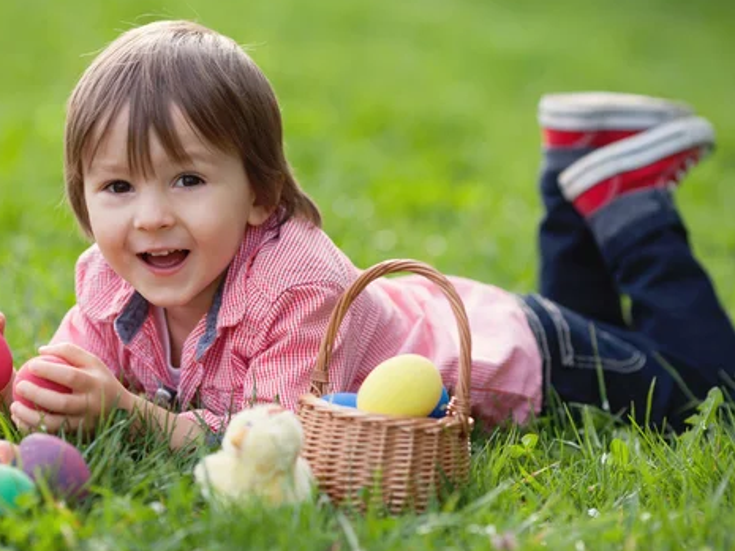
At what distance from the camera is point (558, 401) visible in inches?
128

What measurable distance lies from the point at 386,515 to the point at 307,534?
0.24 m

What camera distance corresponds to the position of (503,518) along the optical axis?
2.30 metres

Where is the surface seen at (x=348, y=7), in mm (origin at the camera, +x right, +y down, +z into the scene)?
(-206, -2906, 11961)

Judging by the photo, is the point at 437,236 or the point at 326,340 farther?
the point at 437,236

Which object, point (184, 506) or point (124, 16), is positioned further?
point (124, 16)

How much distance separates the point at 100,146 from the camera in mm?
2715

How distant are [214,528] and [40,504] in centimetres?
37

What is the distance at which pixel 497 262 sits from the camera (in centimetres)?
485

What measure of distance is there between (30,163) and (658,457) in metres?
4.39

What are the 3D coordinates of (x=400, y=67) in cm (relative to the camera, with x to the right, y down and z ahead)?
(29, -184, 975)

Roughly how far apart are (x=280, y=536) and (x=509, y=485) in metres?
0.64

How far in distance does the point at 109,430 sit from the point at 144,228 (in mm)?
519

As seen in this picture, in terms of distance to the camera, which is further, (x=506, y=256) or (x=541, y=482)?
(x=506, y=256)

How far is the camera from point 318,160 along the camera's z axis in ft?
21.5

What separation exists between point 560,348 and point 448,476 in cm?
104

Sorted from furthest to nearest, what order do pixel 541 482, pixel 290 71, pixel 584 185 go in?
pixel 290 71 → pixel 584 185 → pixel 541 482

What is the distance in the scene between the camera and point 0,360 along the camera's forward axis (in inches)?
105

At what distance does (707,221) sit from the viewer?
599 cm

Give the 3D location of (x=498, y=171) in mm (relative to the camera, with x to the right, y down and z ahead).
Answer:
(804, -640, 6812)

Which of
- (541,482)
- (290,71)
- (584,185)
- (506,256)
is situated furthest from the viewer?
(290,71)

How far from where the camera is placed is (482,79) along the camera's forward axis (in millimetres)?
9859

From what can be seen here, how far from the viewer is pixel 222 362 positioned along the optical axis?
289 centimetres
